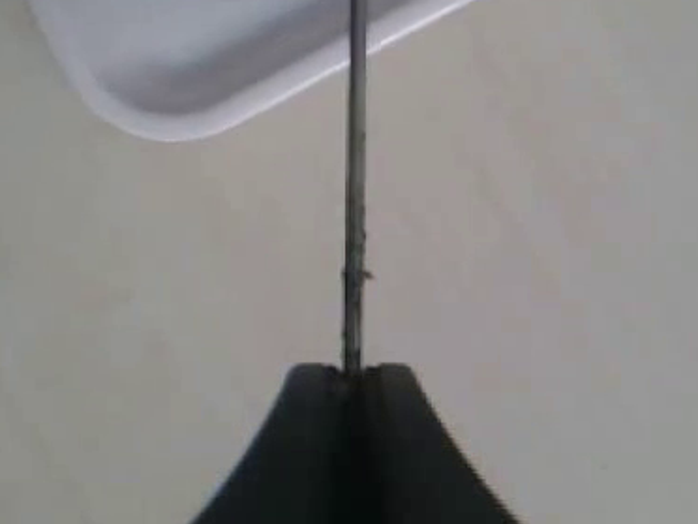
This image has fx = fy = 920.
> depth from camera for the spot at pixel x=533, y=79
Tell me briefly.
Looks like 211 mm.
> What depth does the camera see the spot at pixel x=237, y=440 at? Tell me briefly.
It's 228 mm away.
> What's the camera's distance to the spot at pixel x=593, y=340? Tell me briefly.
Roughly 211 mm.
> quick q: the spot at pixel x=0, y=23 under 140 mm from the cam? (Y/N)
N
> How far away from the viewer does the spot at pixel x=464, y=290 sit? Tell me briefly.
I'd say 216 mm.
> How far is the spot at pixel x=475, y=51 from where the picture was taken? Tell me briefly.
213 mm.
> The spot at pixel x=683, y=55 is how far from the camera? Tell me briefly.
Estimated at 205 mm.
